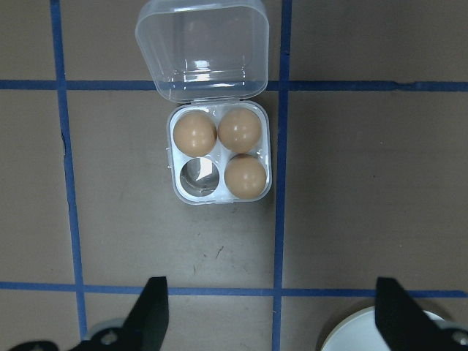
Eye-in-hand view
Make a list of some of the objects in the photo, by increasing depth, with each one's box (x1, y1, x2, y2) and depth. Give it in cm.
1. brown egg: [173, 111, 216, 157]; 31.3 cm
2. brown egg: [218, 108, 262, 154]; 31.3 cm
3. brown egg: [224, 155, 266, 199]; 32.0 cm
4. clear plastic egg carton: [167, 100, 272, 205]; 37.1 cm
5. white plate: [322, 307, 443, 351]; 40.6 cm

